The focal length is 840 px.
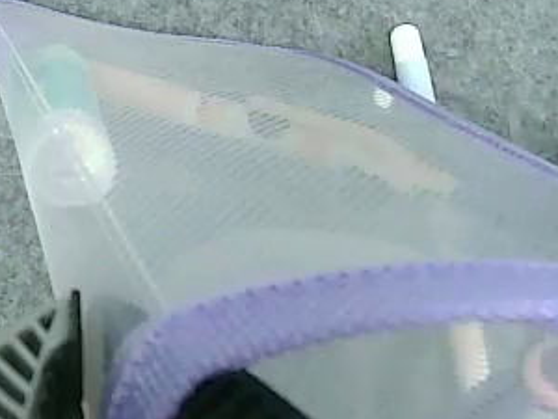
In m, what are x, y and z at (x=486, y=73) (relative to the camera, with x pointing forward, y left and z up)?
(0.350, -0.082, 0.054)

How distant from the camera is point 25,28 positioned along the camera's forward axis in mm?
272

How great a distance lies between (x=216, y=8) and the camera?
30.9 centimetres

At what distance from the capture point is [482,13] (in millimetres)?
354

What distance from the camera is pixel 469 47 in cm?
34.9

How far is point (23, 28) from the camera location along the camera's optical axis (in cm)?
27.2

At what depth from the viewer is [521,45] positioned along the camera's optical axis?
1.177 ft

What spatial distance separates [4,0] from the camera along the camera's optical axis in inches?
10.95

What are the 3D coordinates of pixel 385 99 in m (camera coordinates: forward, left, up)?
(0.314, -0.038, 0.040)

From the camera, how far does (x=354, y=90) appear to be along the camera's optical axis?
12.20 inches

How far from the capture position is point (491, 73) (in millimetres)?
351
